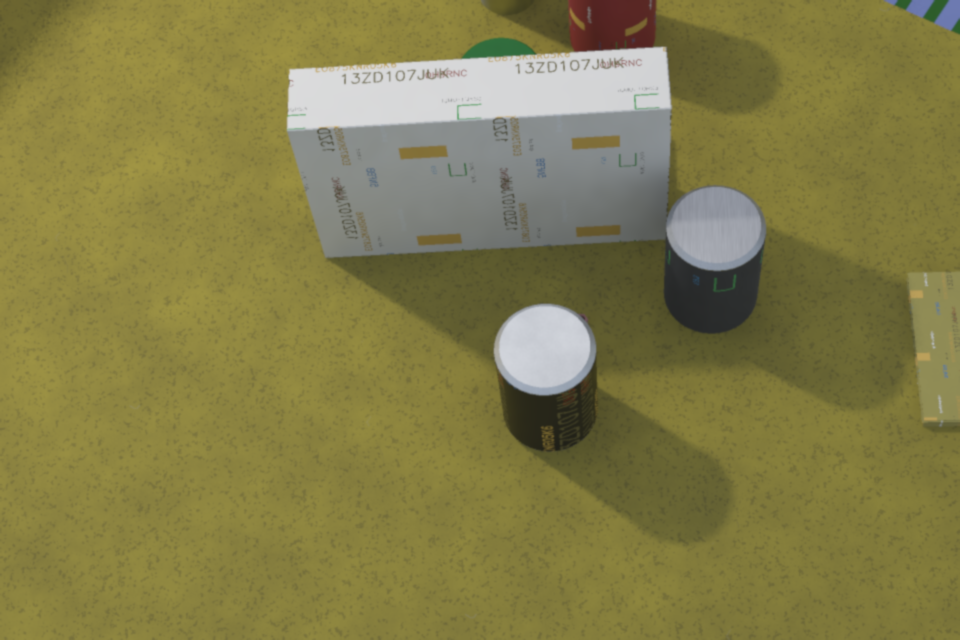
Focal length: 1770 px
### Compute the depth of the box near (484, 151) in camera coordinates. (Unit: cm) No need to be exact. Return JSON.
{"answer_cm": 132}

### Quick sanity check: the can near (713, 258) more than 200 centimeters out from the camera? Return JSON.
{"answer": false}

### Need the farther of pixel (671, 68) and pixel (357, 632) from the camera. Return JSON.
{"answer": "pixel (671, 68)"}

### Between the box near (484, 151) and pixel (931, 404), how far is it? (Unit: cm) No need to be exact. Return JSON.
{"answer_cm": 39}

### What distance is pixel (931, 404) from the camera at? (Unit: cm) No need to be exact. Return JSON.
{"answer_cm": 135}

